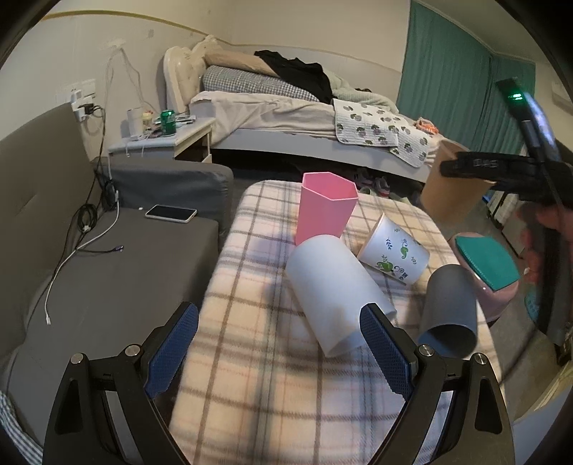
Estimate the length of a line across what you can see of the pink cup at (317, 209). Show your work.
Real span ≈ 5.8 cm
Edge pixels: (299, 207), (351, 213)
Apparent span = √((351 − 299)² + (213 − 207)²) = 52 px
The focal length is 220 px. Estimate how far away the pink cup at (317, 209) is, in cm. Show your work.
Distance = focal length × real span / apparent span = 220 × 5.8 / 52 = 24.5 cm
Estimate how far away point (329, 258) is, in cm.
18.7
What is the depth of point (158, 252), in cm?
51.9
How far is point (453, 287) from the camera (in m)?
0.177
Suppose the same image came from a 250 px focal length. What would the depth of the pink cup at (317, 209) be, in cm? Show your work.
Distance = focal length × real span / apparent span = 250 × 5.8 / 52 = 27.9 cm
